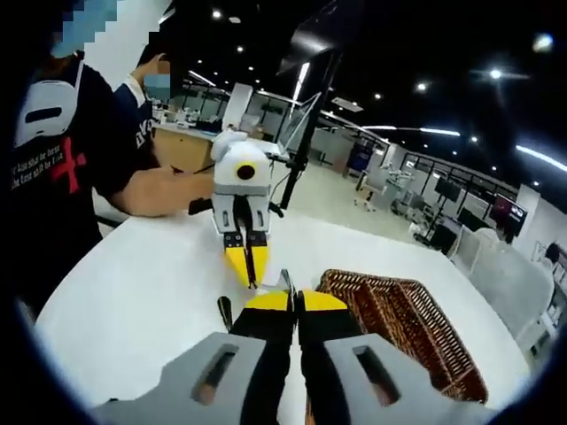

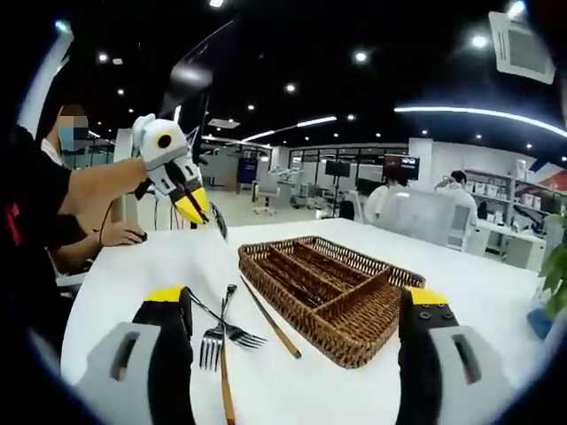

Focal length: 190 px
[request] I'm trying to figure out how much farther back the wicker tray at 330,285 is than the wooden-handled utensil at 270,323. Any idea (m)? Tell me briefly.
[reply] 0.05 metres more distance.
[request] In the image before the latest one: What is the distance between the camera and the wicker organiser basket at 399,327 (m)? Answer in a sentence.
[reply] It's 0.24 metres away.
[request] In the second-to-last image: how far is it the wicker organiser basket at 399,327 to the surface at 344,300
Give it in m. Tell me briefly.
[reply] Just about 0.12 metres.
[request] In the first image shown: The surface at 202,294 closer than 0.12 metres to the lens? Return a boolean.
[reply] false
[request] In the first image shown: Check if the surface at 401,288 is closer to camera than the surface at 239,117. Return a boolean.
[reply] true
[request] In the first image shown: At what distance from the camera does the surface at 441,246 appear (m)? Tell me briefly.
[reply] 3.01 metres, roughly.
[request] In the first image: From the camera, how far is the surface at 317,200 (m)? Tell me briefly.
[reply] Approximately 3.47 metres.
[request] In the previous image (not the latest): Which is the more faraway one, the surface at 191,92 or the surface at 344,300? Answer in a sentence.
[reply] My answer is the surface at 191,92.
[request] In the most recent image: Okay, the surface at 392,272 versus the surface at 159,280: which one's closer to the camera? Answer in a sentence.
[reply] I'd say the surface at 159,280.
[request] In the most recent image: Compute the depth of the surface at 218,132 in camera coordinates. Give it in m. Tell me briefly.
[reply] 5.29 metres.
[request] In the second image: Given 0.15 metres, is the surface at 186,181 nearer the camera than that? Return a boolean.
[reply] false
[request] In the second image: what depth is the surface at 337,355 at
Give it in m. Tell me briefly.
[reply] 0.17 metres, roughly.
